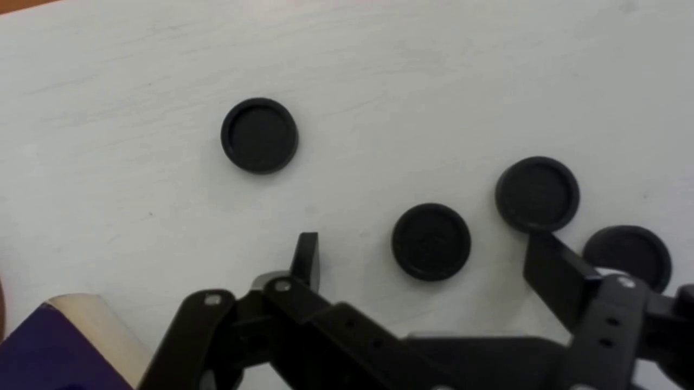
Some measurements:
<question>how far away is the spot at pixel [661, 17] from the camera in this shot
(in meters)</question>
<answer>It's 0.165 meters away.</answer>
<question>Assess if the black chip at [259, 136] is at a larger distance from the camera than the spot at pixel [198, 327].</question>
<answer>Yes.</answer>
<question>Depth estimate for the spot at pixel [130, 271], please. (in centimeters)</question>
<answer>That's 16.5 centimeters.</answer>
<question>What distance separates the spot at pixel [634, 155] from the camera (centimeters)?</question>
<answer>16.0 centimeters from the camera.</answer>
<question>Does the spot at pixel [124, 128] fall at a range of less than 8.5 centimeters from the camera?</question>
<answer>No.</answer>
